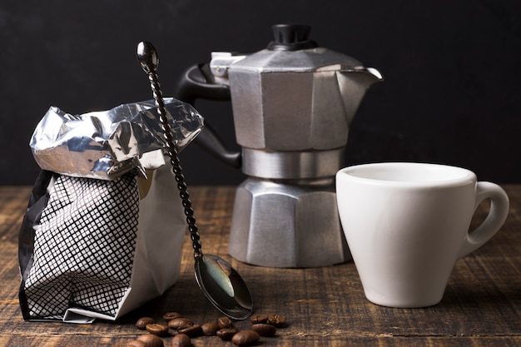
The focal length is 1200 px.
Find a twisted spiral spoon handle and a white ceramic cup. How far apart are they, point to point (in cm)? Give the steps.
Twisted spiral spoon handle: at (172, 151), depth ≈ 55.6 cm
White ceramic cup: at (413, 225), depth ≈ 54.0 cm
Gap in the image plane ≈ 11.4 cm
Depth gap = 55.6 - 54.0 = 1.6 cm
Distance = √(gap in the image plane² + depth gap²) = √(11.4² + 1.6²) = 11.5 cm
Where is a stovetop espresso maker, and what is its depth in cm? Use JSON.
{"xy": [284, 144], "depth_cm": 63.2}
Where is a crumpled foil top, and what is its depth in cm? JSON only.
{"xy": [111, 138], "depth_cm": 52.4}
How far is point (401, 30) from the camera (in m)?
0.857
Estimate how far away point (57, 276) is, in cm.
53.8
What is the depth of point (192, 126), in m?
0.570
